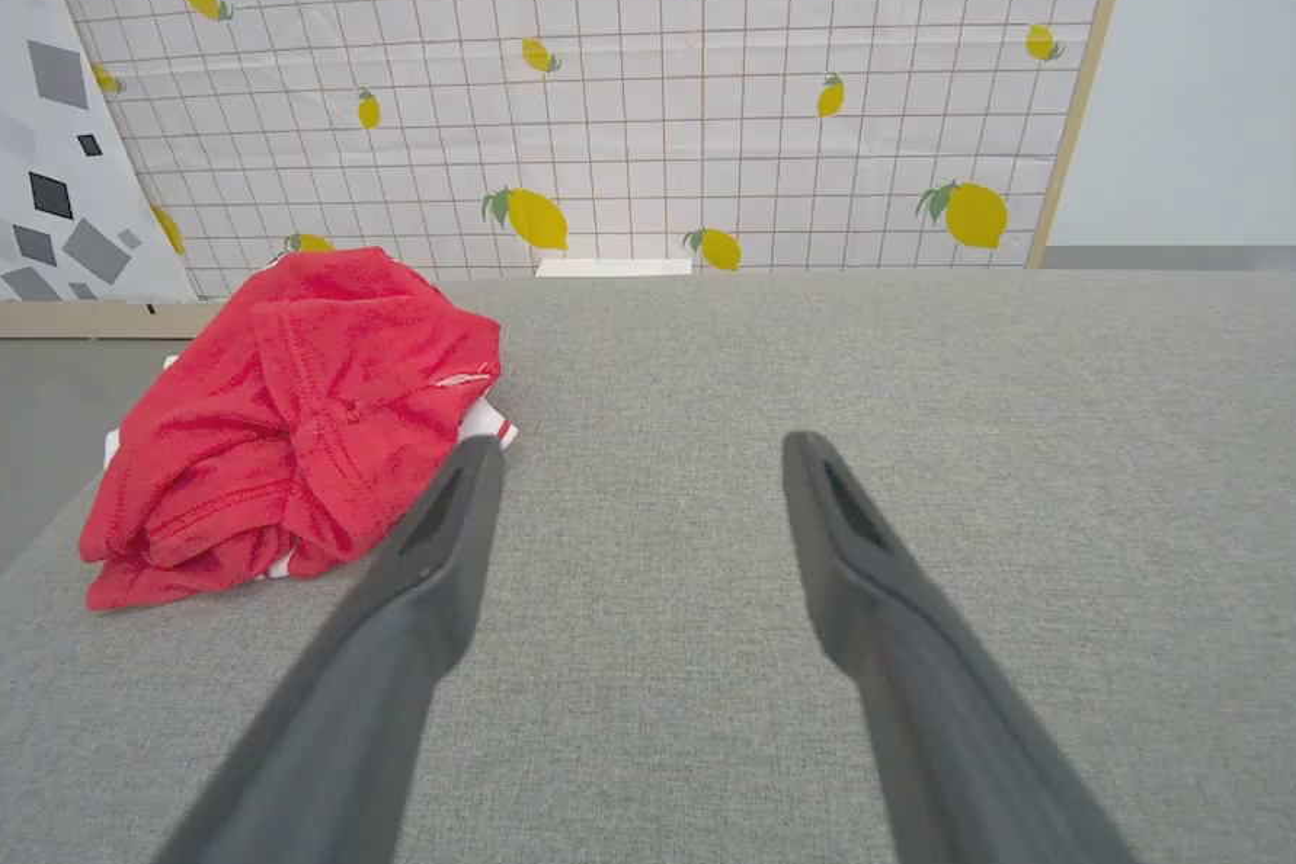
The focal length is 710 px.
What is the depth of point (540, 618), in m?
0.259
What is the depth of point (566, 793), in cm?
21.3
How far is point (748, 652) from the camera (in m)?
0.243
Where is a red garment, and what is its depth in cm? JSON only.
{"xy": [288, 434], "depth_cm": 29.5}
